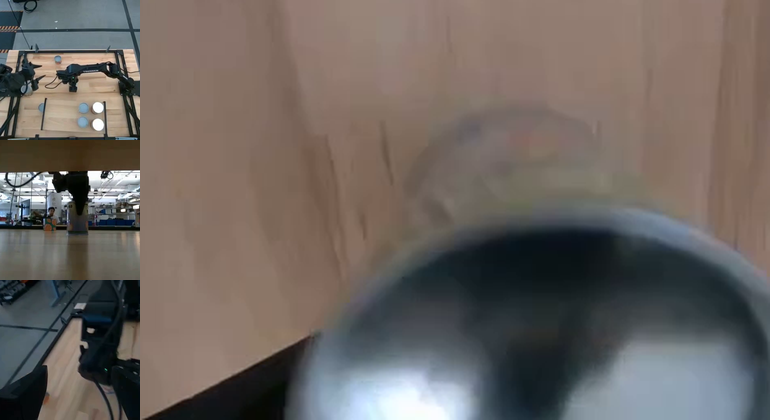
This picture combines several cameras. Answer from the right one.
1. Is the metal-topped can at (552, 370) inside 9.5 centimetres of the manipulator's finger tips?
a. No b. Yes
b
